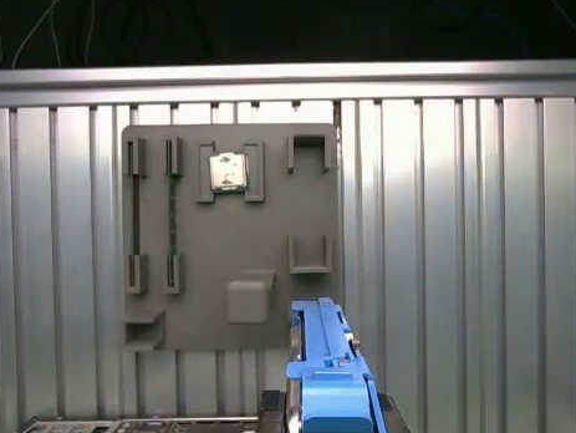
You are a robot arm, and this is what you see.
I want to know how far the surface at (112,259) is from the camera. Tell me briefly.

The range from the camera to the surface at (112,259) is 0.489 meters.

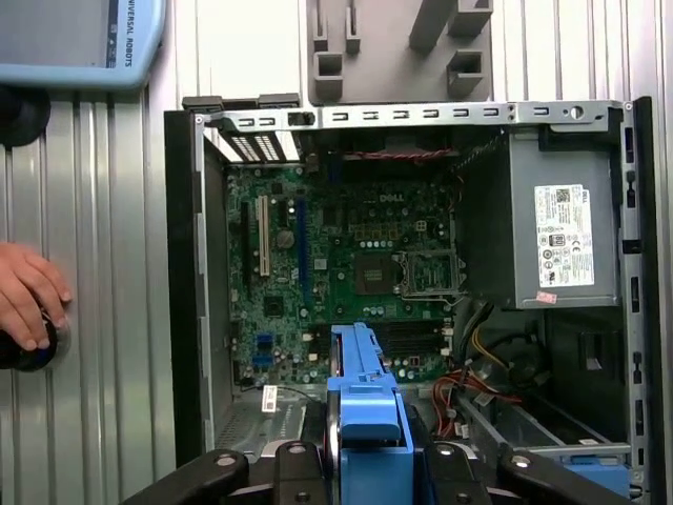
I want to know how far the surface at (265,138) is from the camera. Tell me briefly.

The range from the camera to the surface at (265,138) is 0.365 meters.

